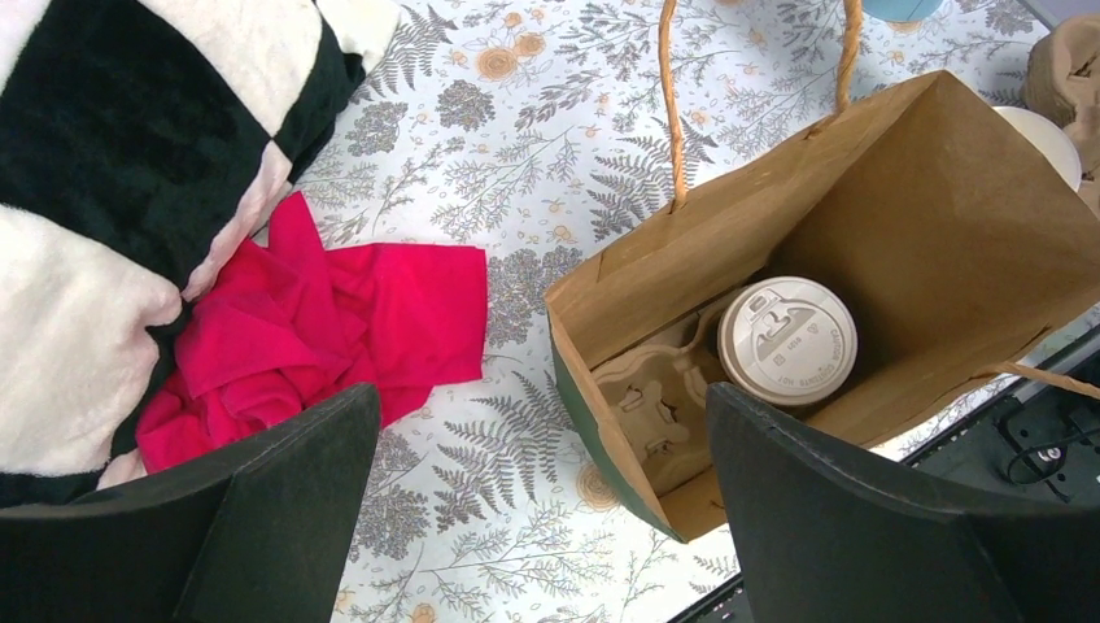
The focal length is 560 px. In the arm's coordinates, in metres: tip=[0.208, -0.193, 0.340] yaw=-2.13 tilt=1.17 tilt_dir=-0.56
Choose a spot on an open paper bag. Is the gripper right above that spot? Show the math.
Open paper bag: at (934, 195)
Going straight down, the gripper lands at: (553, 454)
Offset right in the picture ≈ 0.197 m
Offset up in the picture ≈ 0.116 m
Picture right, in the arm's axes = (cos(yaw), sin(yaw)) = (cos(-2.13), sin(-2.13)) = (-0.531, -0.848)
Picture up, in the arm's axes = (-sin(yaw), cos(yaw)) = (0.848, -0.531)
Move = offset right · picture right + offset up · picture up = 0.197 · (-0.531, -0.848) + 0.116 · (0.848, -0.531) = (-0.006, -0.229) m
Goal = tip + move = (0.208, -0.193) + (-0.006, -0.229) = (0.202, -0.422) m
Length of the move = √((-0.006)² + (-0.229)²) = 0.229 m
Lined up (within 0.02 m)? 0.229 ≥ 0.02, so no
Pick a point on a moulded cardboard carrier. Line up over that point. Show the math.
Moulded cardboard carrier: at (655, 404)
Going straight down, the gripper lands at: (553, 454)
Offset right in the picture ≈ 0.082 m
Offset up in the picture ≈ 0.037 m
Picture right, in the arm's axes = (cos(yaw), sin(yaw)) = (cos(-2.13), sin(-2.13)) = (-0.531, -0.848)
Picture up, in the arm's axes = (-sin(yaw), cos(yaw)) = (0.848, -0.531)
Move = offset right · picture right + offset up · picture up = 0.082 · (-0.531, -0.848) + 0.037 · (0.848, -0.531) = (-0.012, -0.089) m
Goal = tip + move = (0.208, -0.193) + (-0.012, -0.089) = (0.196, -0.282) m
Length of the move = √((-0.012)² + (-0.089)²) = 0.090 m
Lined up to begin with (within 0.02 m)? 0.090 ≥ 0.02, so no
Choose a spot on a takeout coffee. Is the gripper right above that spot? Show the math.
Takeout coffee: at (788, 340)
Going straight down, the gripper lands at: (553, 454)
Offset right in the picture ≈ 0.158 m
Offset up in the picture ≈ 0.067 m
Picture right, in the arm's axes = (cos(yaw), sin(yaw)) = (cos(-2.13), sin(-2.13)) = (-0.531, -0.848)
Picture up, in the arm's axes = (-sin(yaw), cos(yaw)) = (0.848, -0.531)
Move = offset right · picture right + offset up · picture up = 0.158 · (-0.531, -0.848) + 0.067 · (0.848, -0.531) = (-0.027, -0.170) m
Goal = tip + move = (0.208, -0.193) + (-0.027, -0.170) = (0.181, -0.363) m
Length of the move = √((-0.027)² + (-0.170)²) = 0.172 m
Lined up (within 0.02 m)? 0.172 ≥ 0.02, so no
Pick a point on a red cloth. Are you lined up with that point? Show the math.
Red cloth: at (337, 326)
Going straight down, the gripper lands at: (553, 454)
Offset right in the picture ≈ -0.181 m
Offset up in the picture ≈ 0.103 m
Picture right, in the arm's axes = (cos(yaw), sin(yaw)) = (cos(-2.13), sin(-2.13)) = (-0.531, -0.848)
Picture up, in the arm's axes = (-sin(yaw), cos(yaw)) = (0.848, -0.531)
Move = offset right · picture right + offset up · picture up = -0.181 · (-0.531, -0.848) + 0.103 · (0.848, -0.531) = (0.183, 0.099) m
Goal = tip + move = (0.208, -0.193) + (0.183, 0.099) = (0.391, -0.094) m
Length of the move = √(0.183² + 0.099²) = 0.208 m
Lined up (within 0.02 m)? 0.208 ≥ 0.02, so no
